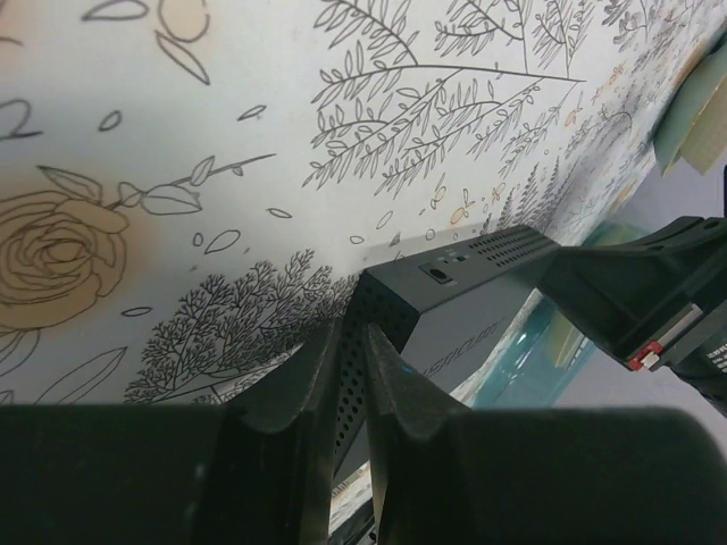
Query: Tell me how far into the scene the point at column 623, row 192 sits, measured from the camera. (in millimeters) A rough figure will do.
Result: about 506 millimeters
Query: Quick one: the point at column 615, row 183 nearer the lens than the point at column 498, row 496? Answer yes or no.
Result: no
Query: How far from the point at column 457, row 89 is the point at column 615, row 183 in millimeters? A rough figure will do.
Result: about 377 millimeters
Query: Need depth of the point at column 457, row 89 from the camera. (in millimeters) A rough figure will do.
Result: about 126 millimeters
